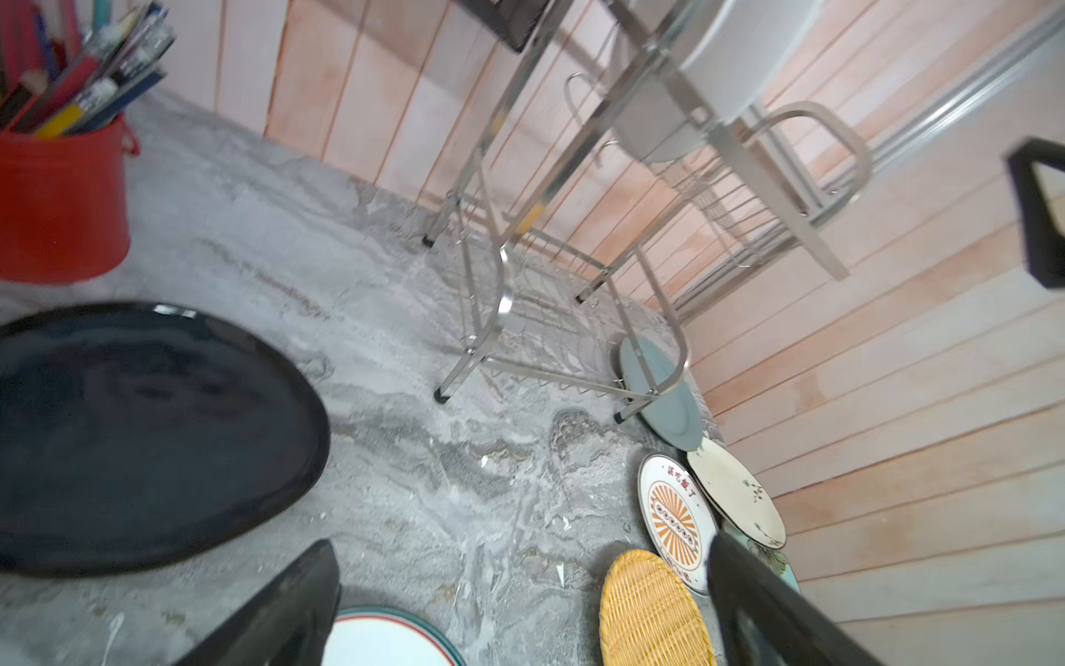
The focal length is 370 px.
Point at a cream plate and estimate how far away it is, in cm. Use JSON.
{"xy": [730, 484], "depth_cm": 66.2}
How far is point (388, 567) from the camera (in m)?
0.296
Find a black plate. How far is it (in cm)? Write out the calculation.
Position in the image: (164, 424)
Endpoints: (164, 304), (164, 563)
Size in the image = 563 - 304 = 259 px
Actual size ≈ 17.0 cm
Depth = focal length × actual size / size in the image = 370 × 17.0 / 259 = 24.3 cm
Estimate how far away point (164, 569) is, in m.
0.225
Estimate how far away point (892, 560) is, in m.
0.628
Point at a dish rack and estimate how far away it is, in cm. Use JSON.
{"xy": [545, 329], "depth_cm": 59.6}
